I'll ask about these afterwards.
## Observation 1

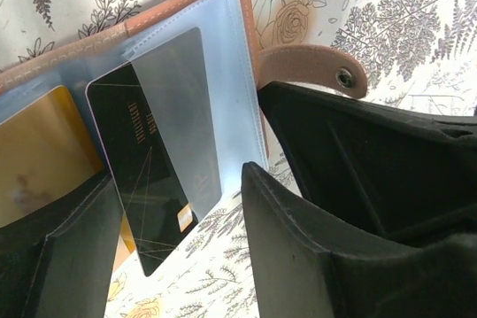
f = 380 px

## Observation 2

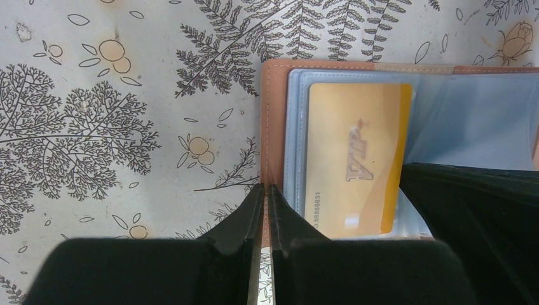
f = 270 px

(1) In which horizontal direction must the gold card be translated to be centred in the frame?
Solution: left
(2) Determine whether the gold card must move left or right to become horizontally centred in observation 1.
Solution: right
